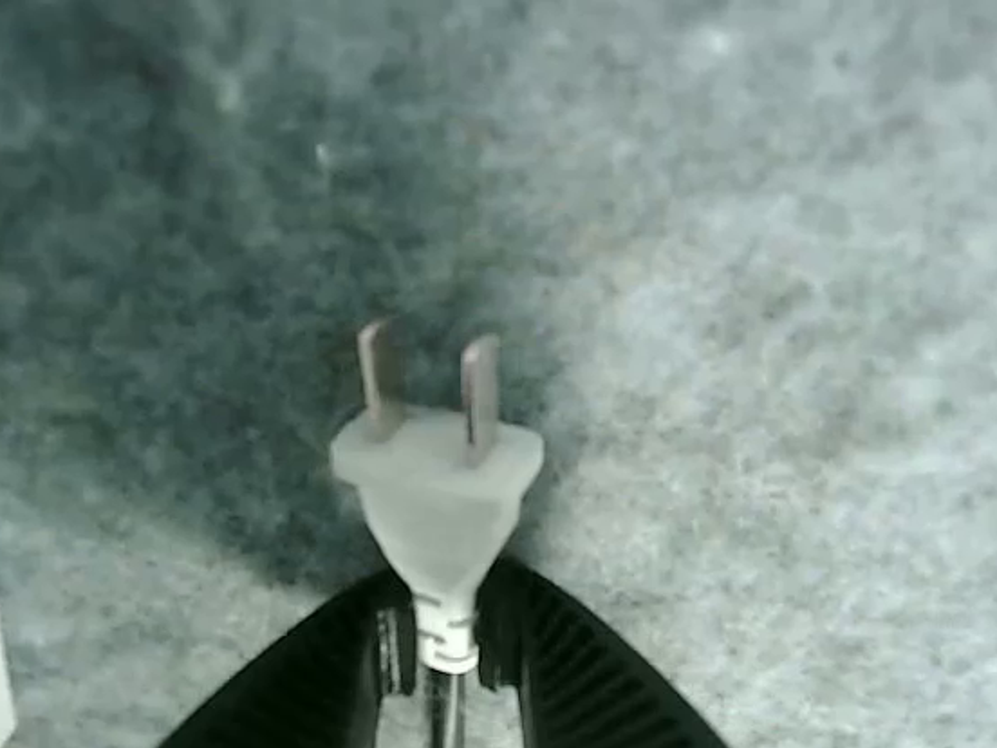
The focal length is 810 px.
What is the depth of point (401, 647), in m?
0.108
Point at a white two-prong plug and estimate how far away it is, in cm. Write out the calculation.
Location: (443, 477)
Opposite edges: (334, 471), (517, 516)
Apparent span = √((517 − 334)² + (516 − 471)²) = 188 px
Real span ≈ 2.4 cm
Distance = focal length × real span ÷ apparent span = 810 × 2.4 ÷ 188 = 10.3 cm
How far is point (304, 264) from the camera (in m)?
0.093
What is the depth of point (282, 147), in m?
0.087
